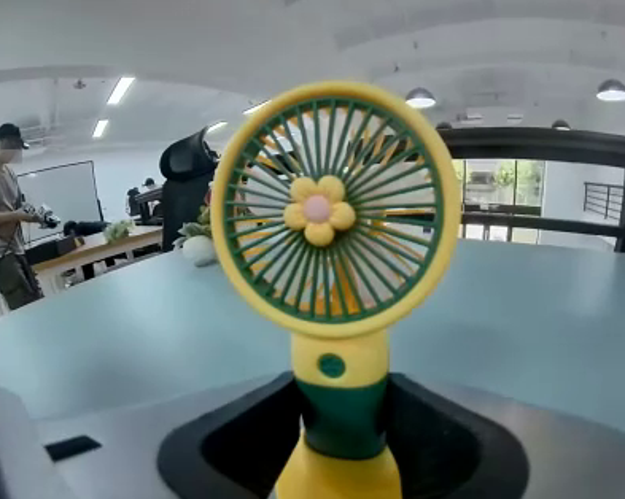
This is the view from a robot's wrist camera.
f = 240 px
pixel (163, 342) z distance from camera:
22.9 centimetres.
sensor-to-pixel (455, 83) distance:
398.2 centimetres.
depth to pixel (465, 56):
315.3 centimetres.
